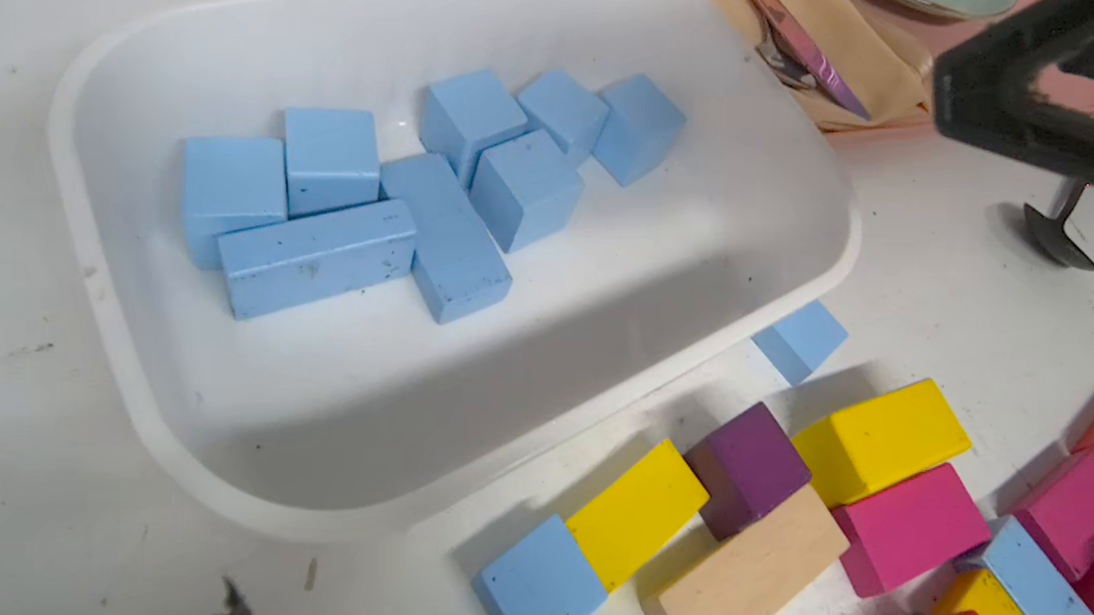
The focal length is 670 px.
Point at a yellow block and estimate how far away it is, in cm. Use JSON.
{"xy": [648, 505], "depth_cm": 22.4}
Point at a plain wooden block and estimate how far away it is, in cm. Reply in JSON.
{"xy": [707, 612], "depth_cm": 21.0}
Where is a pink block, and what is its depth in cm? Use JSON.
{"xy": [913, 525], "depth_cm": 24.8}
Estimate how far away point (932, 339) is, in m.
0.32
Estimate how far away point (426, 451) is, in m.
0.22
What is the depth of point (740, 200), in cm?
30.1
